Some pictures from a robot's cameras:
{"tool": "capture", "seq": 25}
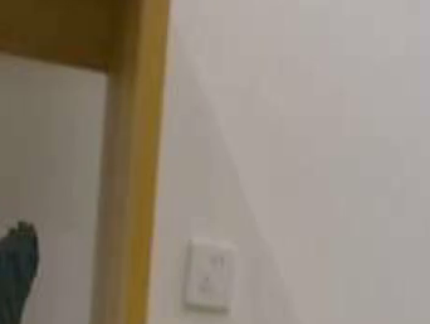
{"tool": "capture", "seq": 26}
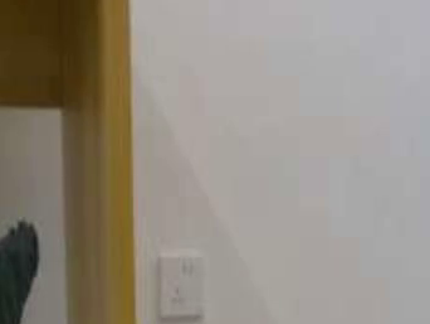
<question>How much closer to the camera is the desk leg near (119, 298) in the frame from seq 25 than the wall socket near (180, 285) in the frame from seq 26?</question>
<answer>504 mm</answer>
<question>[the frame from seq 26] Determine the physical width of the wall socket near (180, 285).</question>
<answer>about 86 mm</answer>
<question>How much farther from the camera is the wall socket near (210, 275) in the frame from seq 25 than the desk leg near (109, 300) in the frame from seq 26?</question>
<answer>496 mm</answer>
